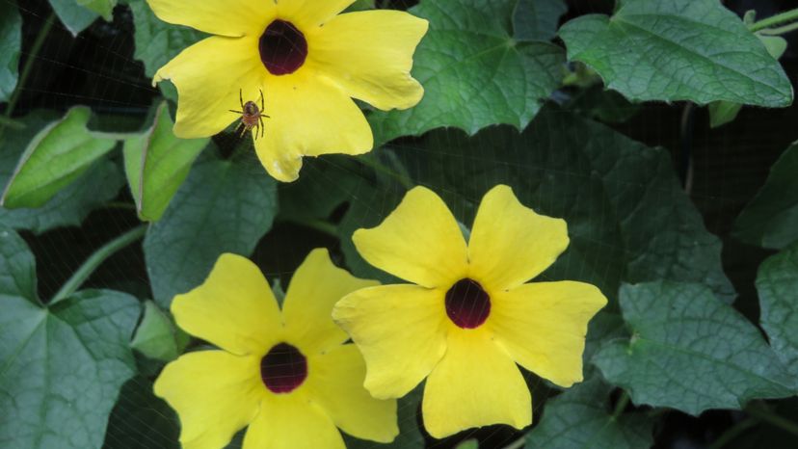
Measure the width of the yellow flower at (x=467, y=310) from the image. I need it in mm. Just the number.

39

Is it the leaf stem at (x=97, y=261) or the spider at (x=251, y=116) that's farther from the camera?

leaf stem

Distance of the dark purple flower center at (x=282, y=48) from the lens in mm? Just the number.

235

Jaw opening for the flower petal at (x=546, y=327) in mm? Just the number.

15

